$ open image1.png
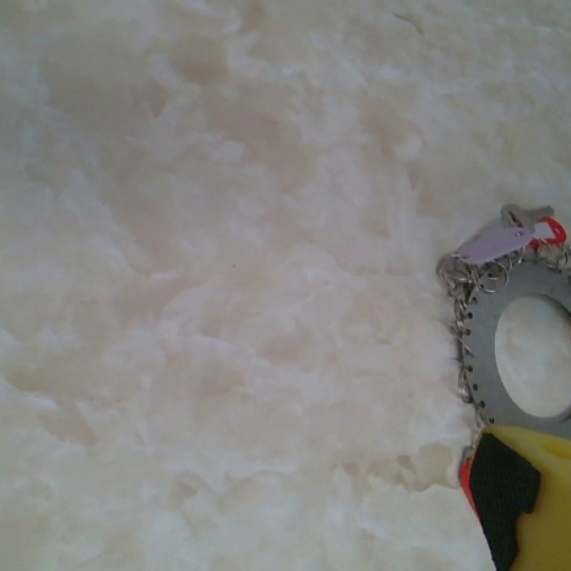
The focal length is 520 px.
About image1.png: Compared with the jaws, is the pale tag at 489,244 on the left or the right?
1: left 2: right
2
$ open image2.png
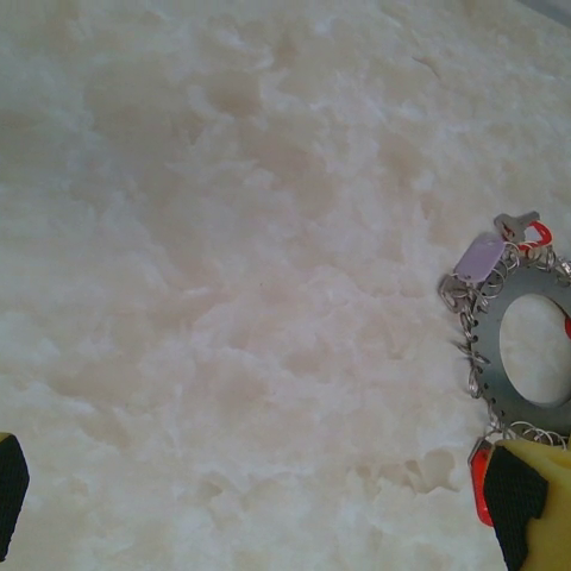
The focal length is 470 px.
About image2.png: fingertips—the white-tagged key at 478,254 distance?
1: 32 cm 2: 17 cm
1
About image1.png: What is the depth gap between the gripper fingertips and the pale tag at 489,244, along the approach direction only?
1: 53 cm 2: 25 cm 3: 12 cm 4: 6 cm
2
